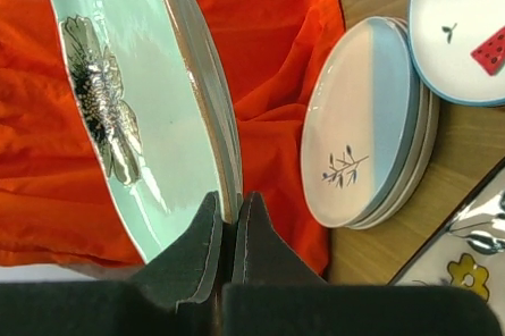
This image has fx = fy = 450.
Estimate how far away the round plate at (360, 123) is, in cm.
42.0
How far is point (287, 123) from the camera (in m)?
0.564
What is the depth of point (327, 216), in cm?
44.3
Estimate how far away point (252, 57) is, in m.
0.583
